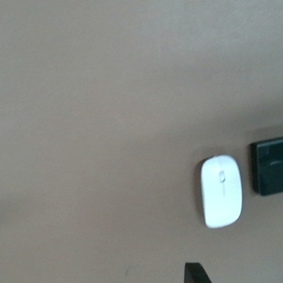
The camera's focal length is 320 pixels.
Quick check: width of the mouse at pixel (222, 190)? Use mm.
Roughly 61 millimetres.
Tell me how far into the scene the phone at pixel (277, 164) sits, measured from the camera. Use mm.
Roughly 468 millimetres.
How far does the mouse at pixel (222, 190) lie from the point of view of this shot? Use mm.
Roughly 458 millimetres.
